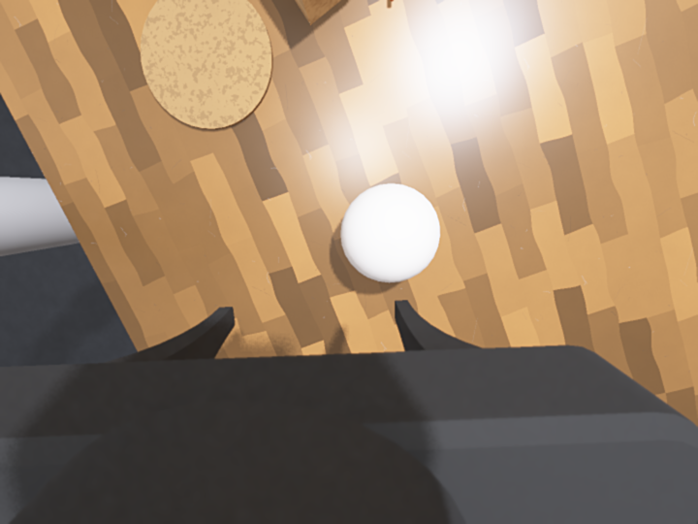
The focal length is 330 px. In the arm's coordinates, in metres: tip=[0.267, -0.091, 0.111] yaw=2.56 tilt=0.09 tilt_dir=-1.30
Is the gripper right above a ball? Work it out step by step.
Ball: at (390, 233)
Where the gripper would land: (337, 260)
Offset right in the image ≈ 0.038 m
Offset up in the image ≈ 0.029 m
Image right, in the arm's axes = (cos(yaw), sin(yaw)) = (cos(2.56), sin(2.56)) = (-0.836, 0.549)
Image up, in the arm's axes = (-sin(yaw), cos(yaw)) = (-0.549, -0.836)
Move = offset right × image right + offset up × image up = 0.038 × (-0.836, 0.549) + 0.029 × (-0.549, -0.836) = (-0.048, -0.003) m
Target = tip + move = (0.267, -0.091) + (-0.048, -0.003) = (0.219, -0.094) m
Distance to move = √((-0.048)² + (-0.003)²) = 0.048 m
Lined up (within 0.02 m)? 0.048 ≥ 0.02, so no
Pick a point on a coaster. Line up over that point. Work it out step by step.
Coaster: at (206, 60)
Where the gripper would land: (337, 260)
Offset right in the image ≈ -0.088 m
Offset up in the image ≈ 0.150 m
Image right, in the arm's axes = (cos(yaw), sin(yaw)) = (cos(2.56), sin(2.56)) = (-0.836, 0.549)
Image up, in the arm's axes = (-sin(yaw), cos(yaw)) = (-0.549, -0.836)
Move = offset right × image right + offset up × image up = -0.088 × (-0.836, 0.549) + 0.150 × (-0.549, -0.836) = (-0.009, -0.174) m
Target = tip + move = (0.267, -0.091) + (-0.009, -0.174) = (0.258, -0.265) m
Distance to move = √((-0.009)² + (-0.174)²) = 0.174 m
Lined up before the move (within 0.02 m)? 0.174 ≥ 0.02, so no
